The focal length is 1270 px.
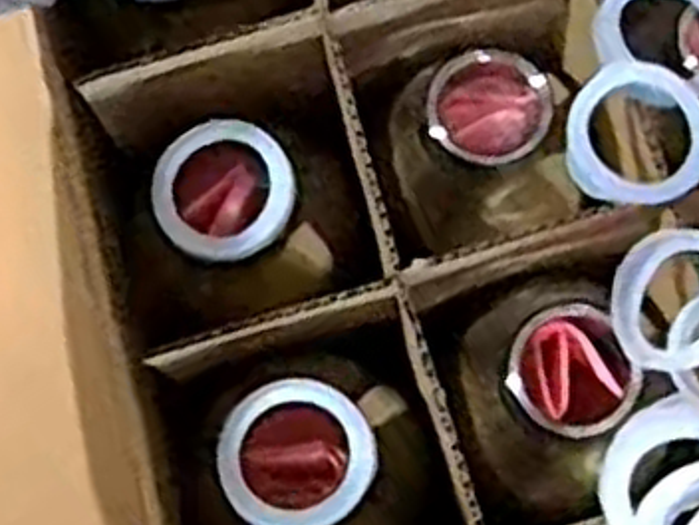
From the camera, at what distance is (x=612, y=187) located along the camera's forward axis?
50.4cm

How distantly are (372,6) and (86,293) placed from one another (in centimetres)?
16.7

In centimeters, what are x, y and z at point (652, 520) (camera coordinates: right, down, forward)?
(10.6, 9.0, 44.9)

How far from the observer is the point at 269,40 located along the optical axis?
20.98 inches

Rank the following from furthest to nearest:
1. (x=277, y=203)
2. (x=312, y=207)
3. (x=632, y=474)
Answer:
(x=312, y=207), (x=277, y=203), (x=632, y=474)

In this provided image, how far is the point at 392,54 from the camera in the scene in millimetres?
573

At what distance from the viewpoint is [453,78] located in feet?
1.746

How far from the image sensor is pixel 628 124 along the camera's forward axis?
1.691 feet

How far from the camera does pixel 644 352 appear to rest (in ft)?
1.579

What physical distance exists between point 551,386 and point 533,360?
0.014 m

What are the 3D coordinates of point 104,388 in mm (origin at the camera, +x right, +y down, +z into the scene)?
(-93, 48, 492)

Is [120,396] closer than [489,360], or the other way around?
[120,396]

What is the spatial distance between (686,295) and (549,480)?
0.097m

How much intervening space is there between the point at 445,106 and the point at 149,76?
126mm

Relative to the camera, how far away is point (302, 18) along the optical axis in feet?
1.728

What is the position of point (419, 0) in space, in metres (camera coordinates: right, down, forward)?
(0.030, -0.111, 0.531)

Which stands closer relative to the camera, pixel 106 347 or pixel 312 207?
pixel 106 347

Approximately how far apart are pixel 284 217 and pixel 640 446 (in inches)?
6.52

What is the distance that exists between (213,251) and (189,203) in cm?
3.8

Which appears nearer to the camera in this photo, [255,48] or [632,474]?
[632,474]

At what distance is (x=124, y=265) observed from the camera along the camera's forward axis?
580 millimetres

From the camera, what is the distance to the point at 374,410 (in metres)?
0.541

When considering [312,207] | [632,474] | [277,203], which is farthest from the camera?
[312,207]
